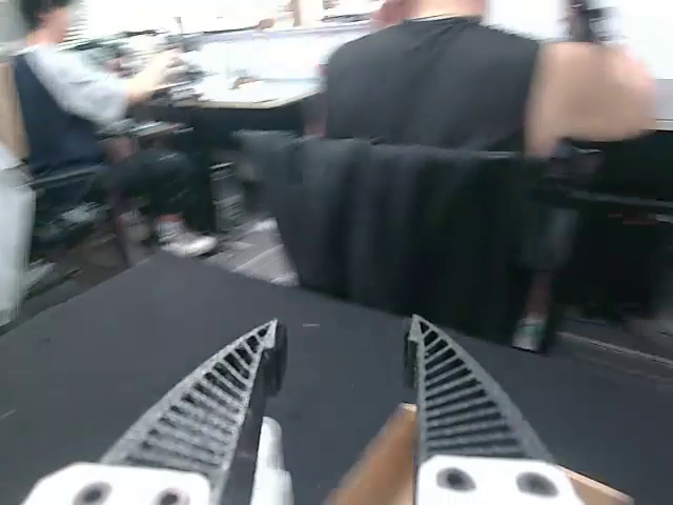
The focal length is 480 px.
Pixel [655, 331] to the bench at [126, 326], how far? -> About 56.1in apart.
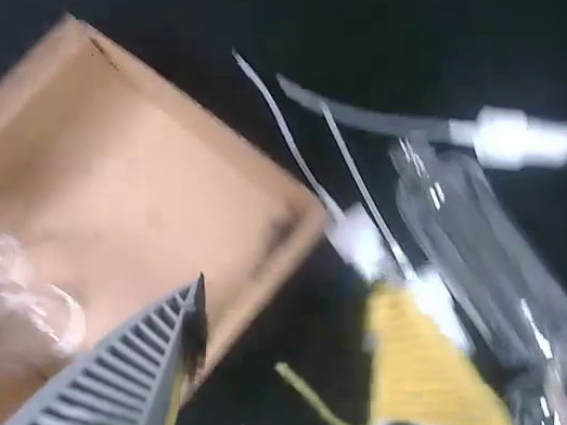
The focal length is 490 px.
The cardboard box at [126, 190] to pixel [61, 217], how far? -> About 1.6in apart.
